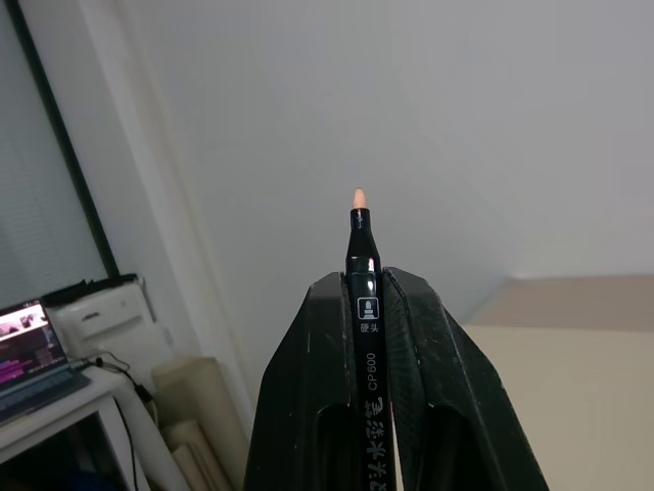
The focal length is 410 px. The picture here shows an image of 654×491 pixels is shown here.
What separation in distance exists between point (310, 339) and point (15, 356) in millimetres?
1228

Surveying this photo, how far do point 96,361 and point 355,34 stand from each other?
103.1 centimetres

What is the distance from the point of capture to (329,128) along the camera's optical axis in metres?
0.865

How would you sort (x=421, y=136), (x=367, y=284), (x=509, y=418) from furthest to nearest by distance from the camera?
(x=421, y=136)
(x=367, y=284)
(x=509, y=418)

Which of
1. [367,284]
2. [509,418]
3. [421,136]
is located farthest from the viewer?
[421,136]

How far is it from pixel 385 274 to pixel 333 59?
81.8 cm

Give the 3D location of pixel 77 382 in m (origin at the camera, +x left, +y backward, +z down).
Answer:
(0.593, -0.949, 0.320)

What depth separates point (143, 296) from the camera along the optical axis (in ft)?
4.443

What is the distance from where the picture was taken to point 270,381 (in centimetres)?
6.7

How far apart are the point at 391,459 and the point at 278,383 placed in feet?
0.100

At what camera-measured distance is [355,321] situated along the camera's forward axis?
0.287 ft

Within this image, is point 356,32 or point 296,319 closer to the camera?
point 296,319

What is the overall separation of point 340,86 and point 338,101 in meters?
0.030

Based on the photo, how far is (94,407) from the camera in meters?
0.877

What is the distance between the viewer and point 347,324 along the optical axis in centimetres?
7.5

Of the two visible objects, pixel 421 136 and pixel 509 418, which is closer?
pixel 509 418

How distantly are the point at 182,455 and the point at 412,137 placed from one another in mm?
1006

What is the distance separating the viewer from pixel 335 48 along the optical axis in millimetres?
804

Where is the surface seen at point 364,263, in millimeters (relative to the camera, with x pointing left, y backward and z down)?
(-9, -95, 4)

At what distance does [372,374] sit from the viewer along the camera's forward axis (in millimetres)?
82

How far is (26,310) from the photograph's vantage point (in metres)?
1.032

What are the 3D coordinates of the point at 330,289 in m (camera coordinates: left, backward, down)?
(-0.001, -0.088, 0.009)
